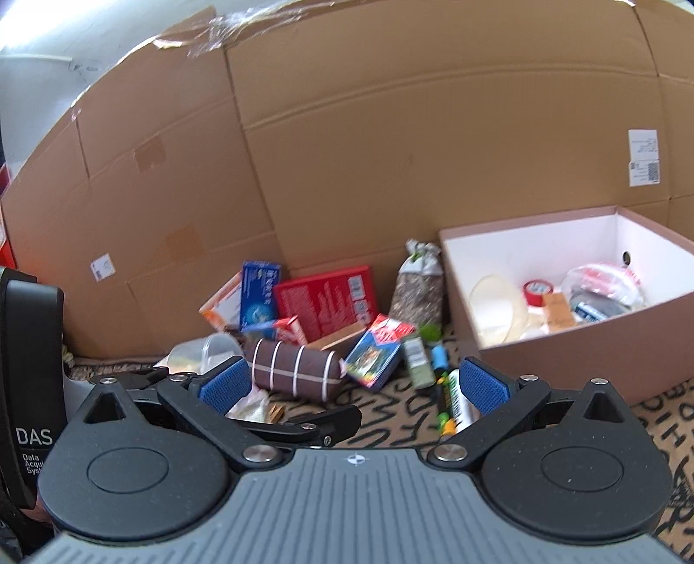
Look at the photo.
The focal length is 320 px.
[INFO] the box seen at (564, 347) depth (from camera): 188 millimeters
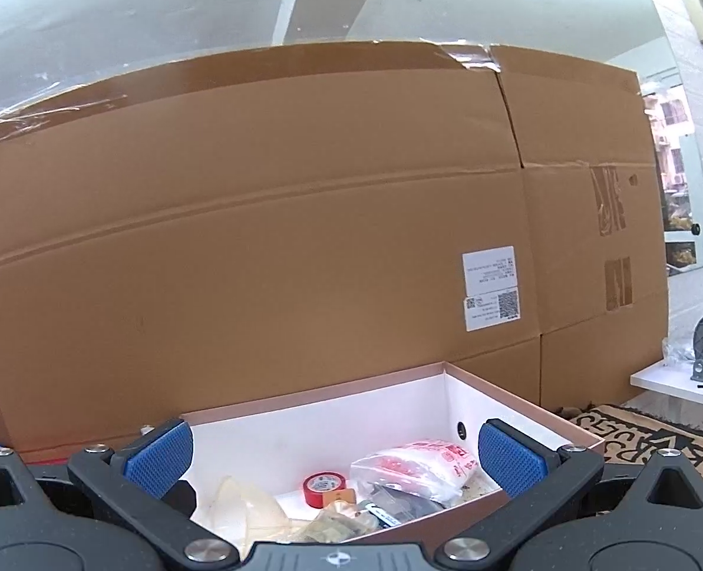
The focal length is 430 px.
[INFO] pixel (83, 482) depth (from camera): 65 millimeters
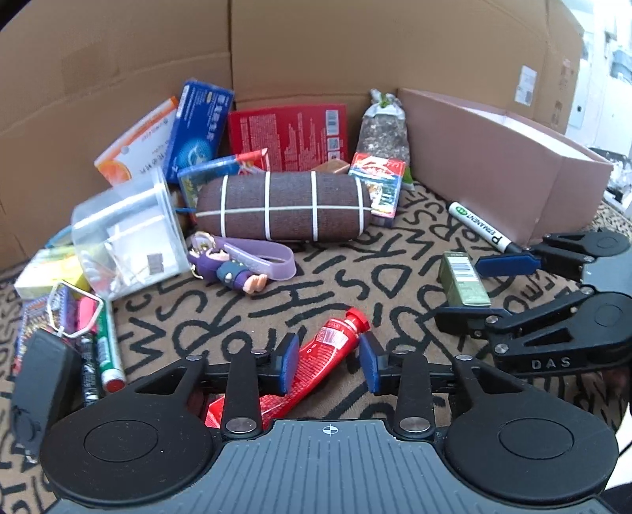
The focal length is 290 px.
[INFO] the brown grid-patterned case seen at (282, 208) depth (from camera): 242 millimeters
